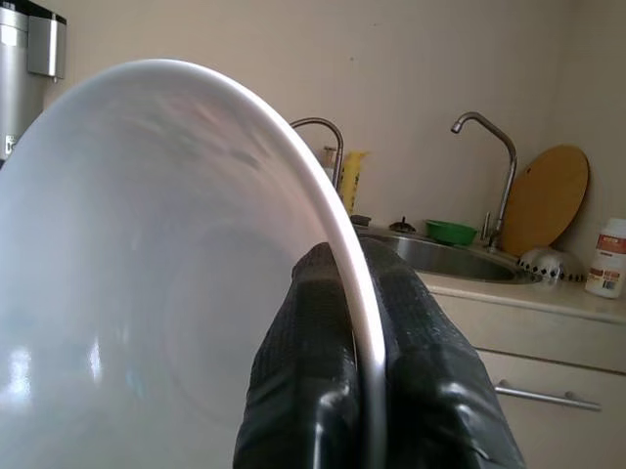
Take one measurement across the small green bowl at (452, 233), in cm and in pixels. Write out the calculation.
Physical size: about 12.5 cm
Endpoints: (425, 230), (475, 237)
Apparent size = sqrt((475 - 425)^2 + (237 - 230)^2) = 50 px
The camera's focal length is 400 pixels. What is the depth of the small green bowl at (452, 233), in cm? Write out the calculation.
Distance from the camera = focal length * physical size / apparent size = 400 * 12.5 / 50 = 100.0 cm
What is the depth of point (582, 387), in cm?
55.9
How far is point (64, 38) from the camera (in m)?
1.025
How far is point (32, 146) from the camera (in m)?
0.112
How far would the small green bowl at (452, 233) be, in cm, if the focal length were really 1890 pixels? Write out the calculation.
Distance from the camera = focal length * physical size / apparent size = 1890 * 12.5 / 50 = 472.5 cm
